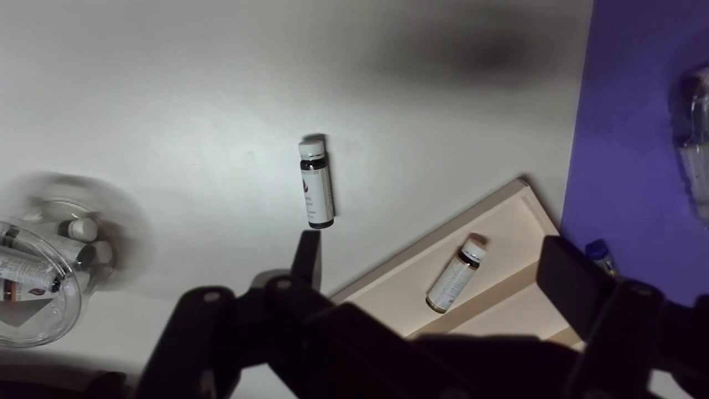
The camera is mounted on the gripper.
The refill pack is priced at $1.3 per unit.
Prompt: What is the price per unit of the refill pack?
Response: The refill pack costs $1.3 per unit.

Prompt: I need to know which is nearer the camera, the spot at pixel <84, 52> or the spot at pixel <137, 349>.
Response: The spot at pixel <84, 52>.

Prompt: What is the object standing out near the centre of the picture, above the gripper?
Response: A small bottle with a white cap

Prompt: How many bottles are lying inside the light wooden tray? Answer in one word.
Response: One

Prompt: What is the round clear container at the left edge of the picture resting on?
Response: The clear container is resting on a white surface.

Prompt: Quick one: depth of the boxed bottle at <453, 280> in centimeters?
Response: 38.6 cm.

